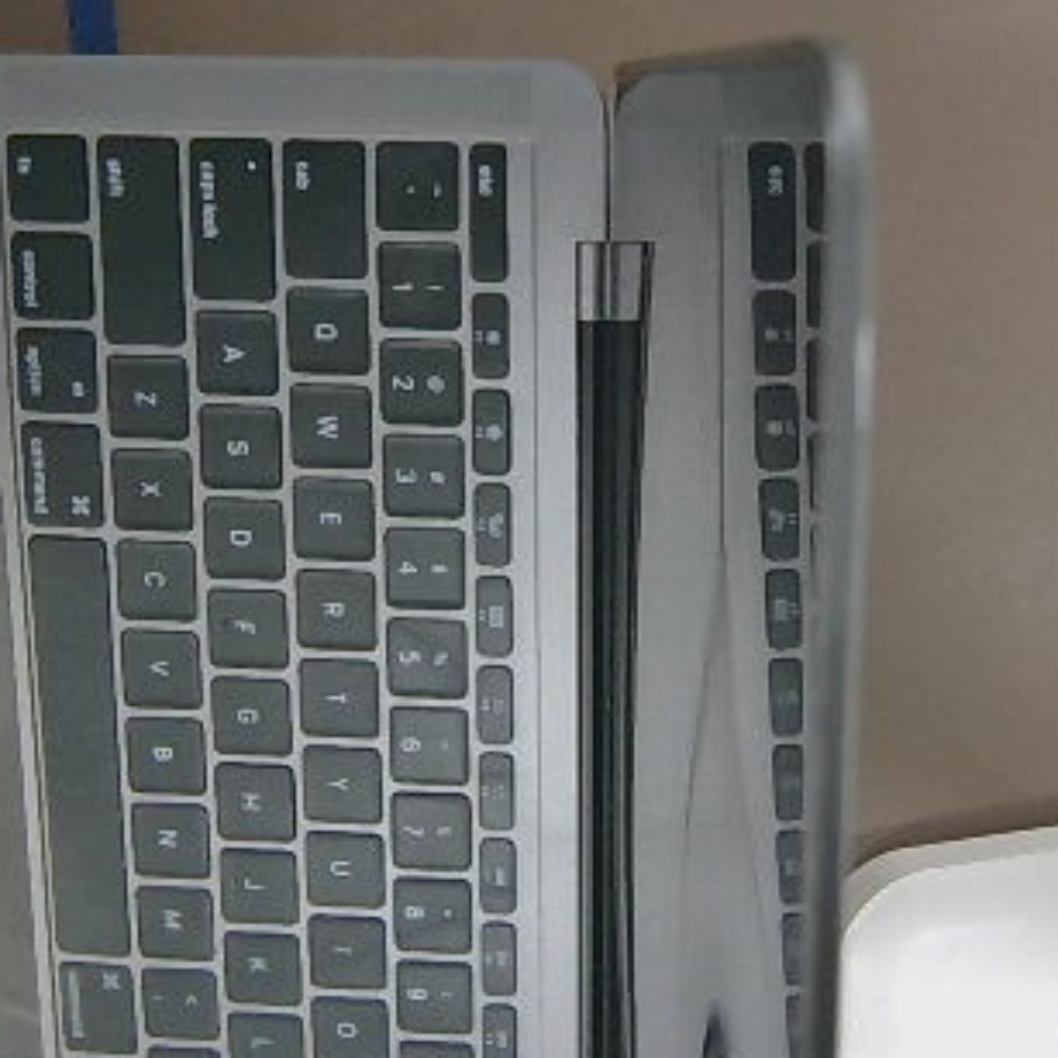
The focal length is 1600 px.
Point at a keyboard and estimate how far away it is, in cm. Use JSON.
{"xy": [267, 329], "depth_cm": 34.2}
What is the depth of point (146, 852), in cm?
36.0
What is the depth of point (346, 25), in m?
0.372
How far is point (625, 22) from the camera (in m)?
0.395
